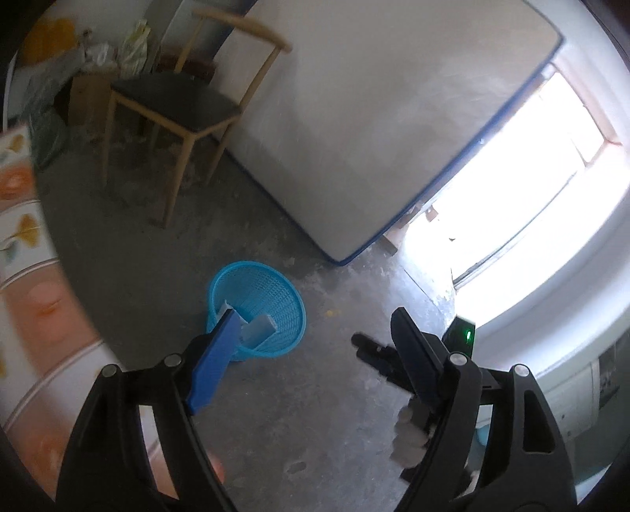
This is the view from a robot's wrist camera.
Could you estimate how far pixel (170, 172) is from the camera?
0.885 m
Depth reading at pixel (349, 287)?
1.138 m
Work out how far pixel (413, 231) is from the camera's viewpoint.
2.245 m
